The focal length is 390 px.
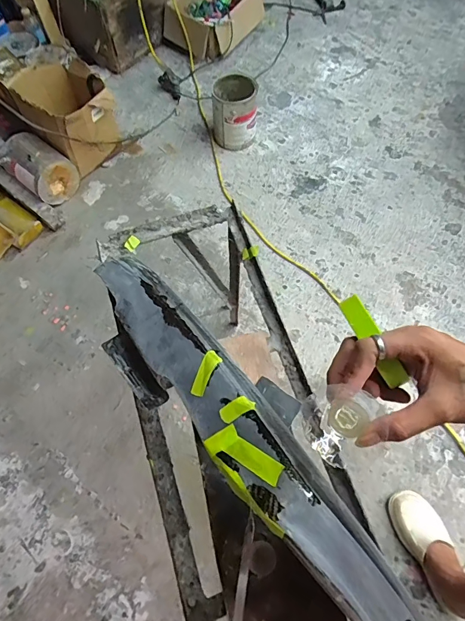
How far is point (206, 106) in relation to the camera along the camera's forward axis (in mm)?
1667

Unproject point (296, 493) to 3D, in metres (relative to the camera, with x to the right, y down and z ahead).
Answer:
(0.050, 0.144, 0.307)

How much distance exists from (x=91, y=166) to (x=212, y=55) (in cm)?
85.0

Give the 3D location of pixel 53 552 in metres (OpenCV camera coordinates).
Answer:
(-0.441, 0.595, 0.962)

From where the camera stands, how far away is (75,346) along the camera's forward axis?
3.952ft

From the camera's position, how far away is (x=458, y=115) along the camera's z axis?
1.611 metres

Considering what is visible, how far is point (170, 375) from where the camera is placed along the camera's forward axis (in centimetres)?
42.9

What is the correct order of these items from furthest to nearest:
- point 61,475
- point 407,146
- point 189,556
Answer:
point 407,146 > point 61,475 > point 189,556

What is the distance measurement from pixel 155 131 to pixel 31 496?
1.396m

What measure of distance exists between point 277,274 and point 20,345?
840mm

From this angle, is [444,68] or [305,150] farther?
[444,68]

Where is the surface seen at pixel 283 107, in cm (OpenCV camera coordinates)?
(21.9, -87.6, 169.2)

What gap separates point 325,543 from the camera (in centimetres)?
30.2

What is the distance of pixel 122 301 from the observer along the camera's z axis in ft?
1.789

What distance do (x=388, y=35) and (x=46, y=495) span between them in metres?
2.387

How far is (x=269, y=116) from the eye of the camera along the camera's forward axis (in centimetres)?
167.1

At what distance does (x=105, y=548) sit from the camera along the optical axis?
0.969 meters

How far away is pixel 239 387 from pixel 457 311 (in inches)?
42.94

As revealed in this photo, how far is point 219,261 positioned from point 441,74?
1365mm

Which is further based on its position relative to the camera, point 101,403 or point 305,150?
point 305,150

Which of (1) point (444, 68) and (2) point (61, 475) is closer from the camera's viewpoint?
(2) point (61, 475)

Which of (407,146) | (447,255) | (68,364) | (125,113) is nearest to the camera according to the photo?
(68,364)

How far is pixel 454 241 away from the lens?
1.338 m
